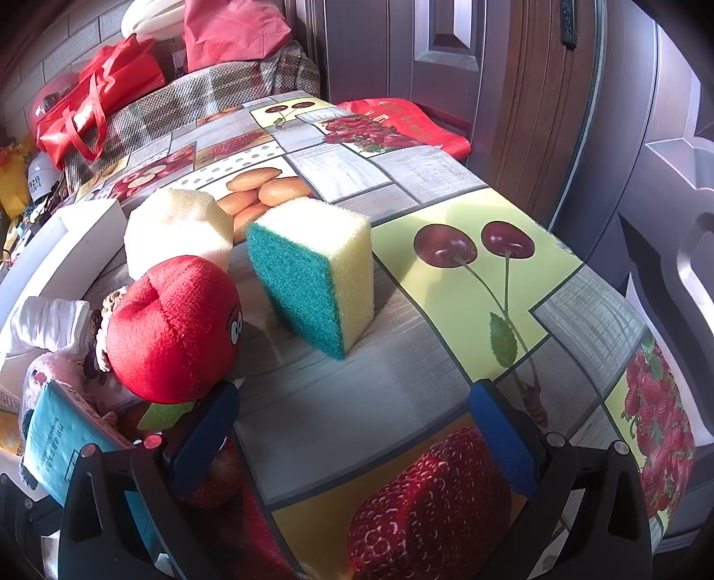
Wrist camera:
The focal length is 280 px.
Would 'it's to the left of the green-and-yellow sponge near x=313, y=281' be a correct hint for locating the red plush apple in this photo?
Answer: yes
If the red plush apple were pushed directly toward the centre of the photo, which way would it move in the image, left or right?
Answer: right
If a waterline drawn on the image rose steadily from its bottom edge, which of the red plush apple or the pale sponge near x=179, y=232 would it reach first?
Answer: the red plush apple
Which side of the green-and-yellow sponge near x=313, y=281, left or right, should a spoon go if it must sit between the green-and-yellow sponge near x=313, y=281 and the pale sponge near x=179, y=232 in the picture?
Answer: left
